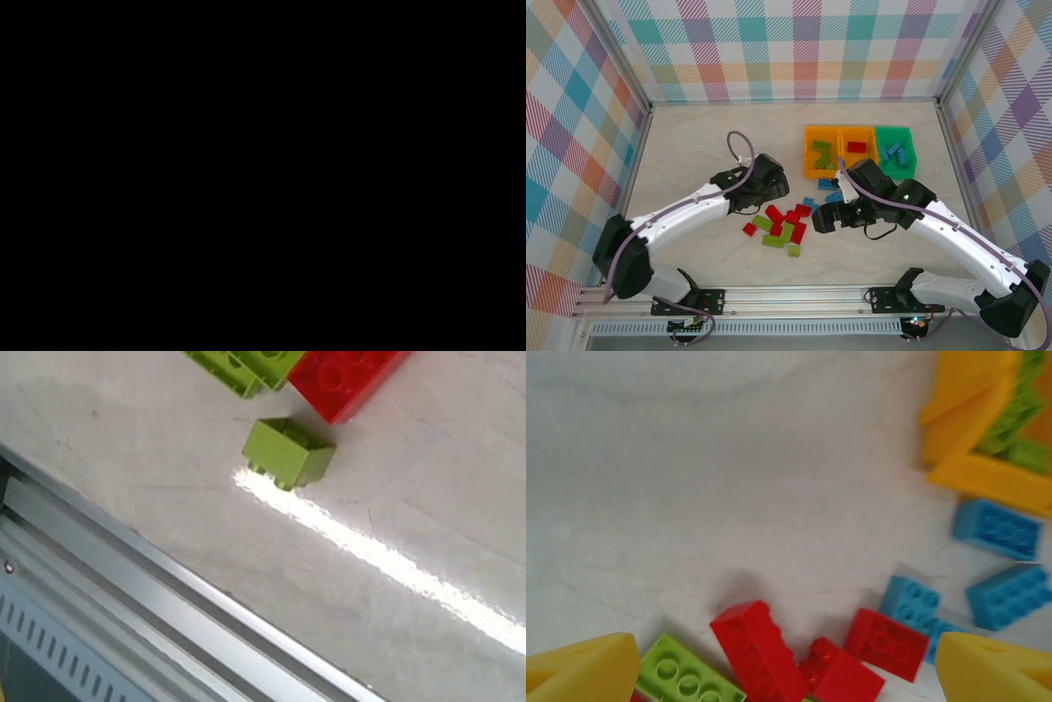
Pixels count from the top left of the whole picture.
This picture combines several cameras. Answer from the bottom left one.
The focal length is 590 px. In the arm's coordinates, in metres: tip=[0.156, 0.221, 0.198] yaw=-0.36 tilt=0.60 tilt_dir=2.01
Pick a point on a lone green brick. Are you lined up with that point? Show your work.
Lone green brick: at (289, 452)
Going straight down, the gripper lands at: (479, 515)
Offset right in the image ~ -0.078 m
Offset up in the image ~ 0.028 m
Image right, in the arm's axes = (cos(yaw), sin(yaw)) = (cos(-0.36), sin(-0.36)) = (0.936, -0.352)
Image up, in the arm's axes = (-sin(yaw), cos(yaw)) = (0.352, 0.936)
Move = offset right * image right + offset up * image up = -0.078 * (0.936, -0.352) + 0.028 * (0.352, 0.936) = (-0.063, 0.054) m
Target = tip + move = (0.156, 0.221) + (-0.063, 0.054) = (0.093, 0.275) m
Length of the move = sqrt((-0.063)**2 + 0.054**2) = 0.083 m
Lined up (within 0.02 m)? 0.083 >= 0.02, so no
